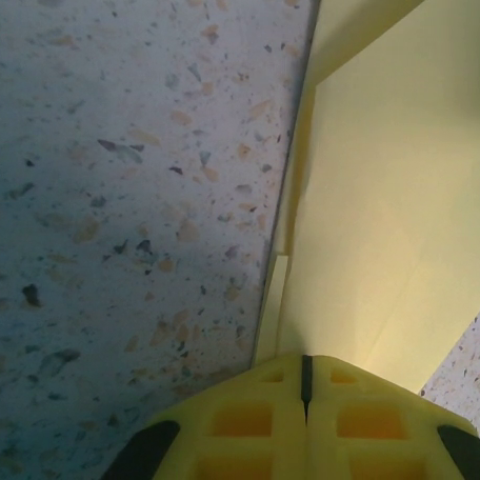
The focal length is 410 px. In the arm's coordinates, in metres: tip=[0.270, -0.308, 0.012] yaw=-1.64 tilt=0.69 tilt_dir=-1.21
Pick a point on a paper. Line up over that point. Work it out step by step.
Paper: pixel (407, 206)
Where the gripper would land: (300, 371)
Offset right in the image ≈ 0.033 m
Offset up in the image ≈ 0.035 m
Image right, in the arm's axes = (cos(yaw), sin(yaw)) = (cos(-1.64), sin(-1.64)) = (-0.069, -0.998)
Image up, in the arm's axes = (-sin(yaw), cos(yaw)) = (0.998, -0.069)
Move = offset right × image right + offset up × image up = 0.033 × (-0.069, -0.998) + 0.035 × (0.998, -0.069) = (0.033, -0.035) m
New position = tip + move = (0.270, -0.308) + (0.033, -0.035) = (0.303, -0.343) m
Length of the move = √(0.033² + (-0.035)²) = 0.048 m
Already lined up (within 0.02 m)? 0.048 ≥ 0.02, so no
